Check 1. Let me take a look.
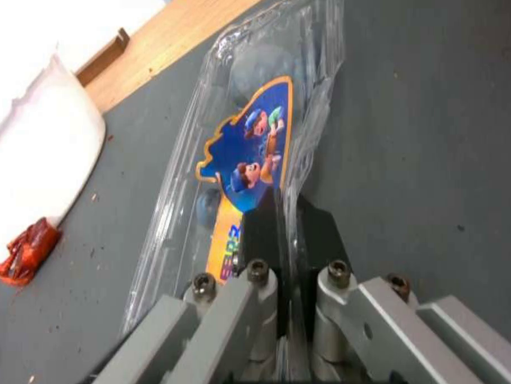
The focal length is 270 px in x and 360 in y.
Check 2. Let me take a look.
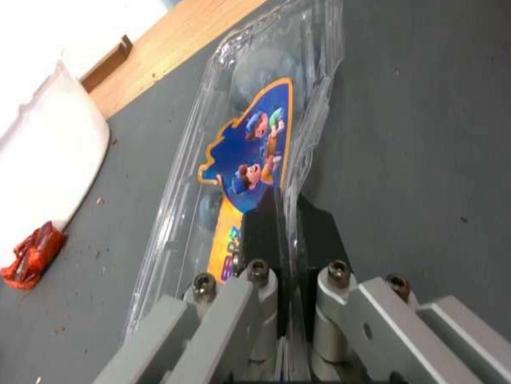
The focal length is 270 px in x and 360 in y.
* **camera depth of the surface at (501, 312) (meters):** 0.09
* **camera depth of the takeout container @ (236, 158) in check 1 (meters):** 0.16
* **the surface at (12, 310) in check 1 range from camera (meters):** 0.27
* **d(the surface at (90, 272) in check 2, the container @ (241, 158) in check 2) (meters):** 0.17
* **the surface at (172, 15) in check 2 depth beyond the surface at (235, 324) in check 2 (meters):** 0.43
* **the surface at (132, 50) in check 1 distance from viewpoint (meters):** 0.50
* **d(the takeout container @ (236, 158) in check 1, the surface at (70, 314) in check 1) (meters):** 0.17
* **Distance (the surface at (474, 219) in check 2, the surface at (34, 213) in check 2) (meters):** 0.36
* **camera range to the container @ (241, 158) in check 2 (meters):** 0.16
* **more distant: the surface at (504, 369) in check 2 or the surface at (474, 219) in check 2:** surface at (474, 219) in check 2
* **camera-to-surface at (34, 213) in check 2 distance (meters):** 0.28
